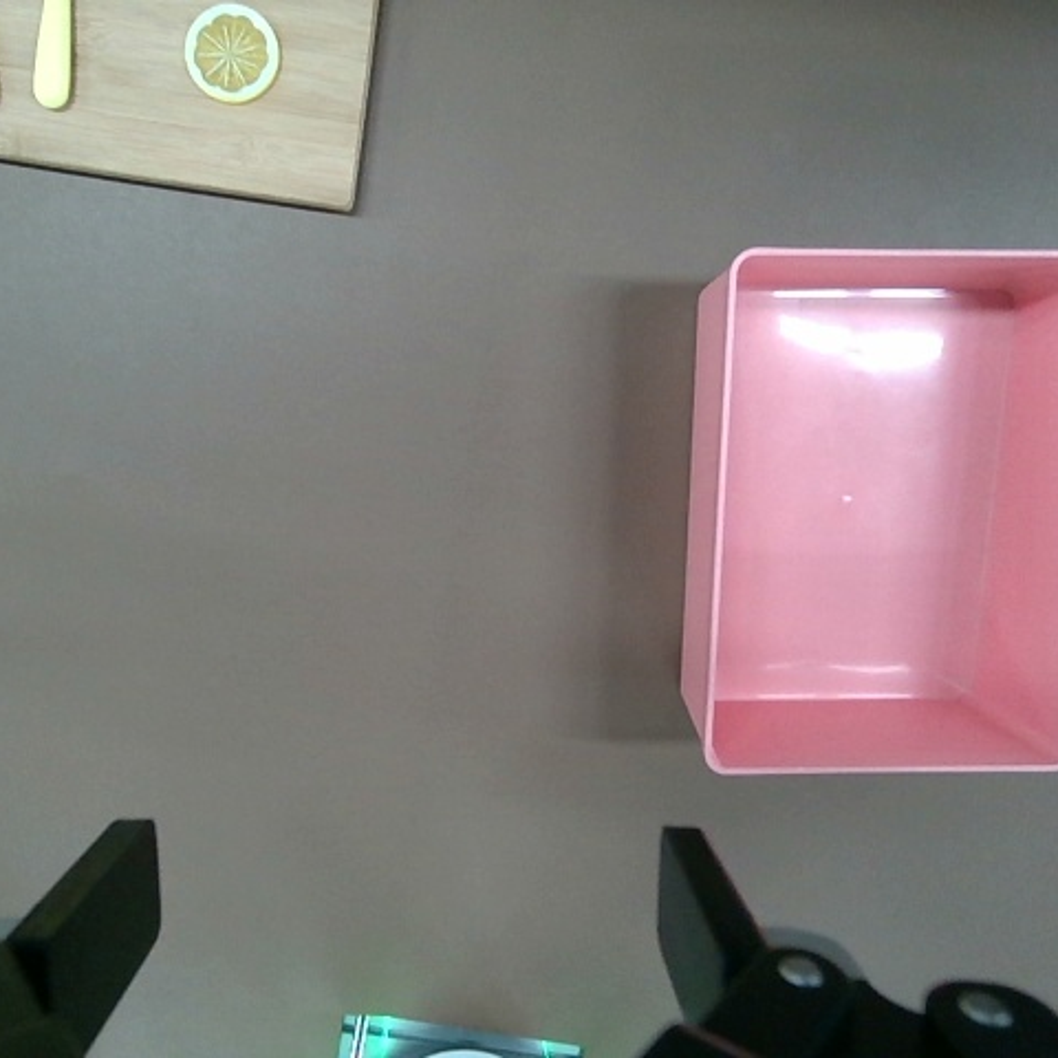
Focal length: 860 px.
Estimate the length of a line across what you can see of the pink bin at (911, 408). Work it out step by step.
Actual span ≈ 32.3 cm
Opposite edges: (897, 769), (922, 252)
Span in the image = √((922 − 897)² + (769 − 252)²) = 518 px
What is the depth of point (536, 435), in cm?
60.1
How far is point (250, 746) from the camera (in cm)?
64.0
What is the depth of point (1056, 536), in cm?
54.6
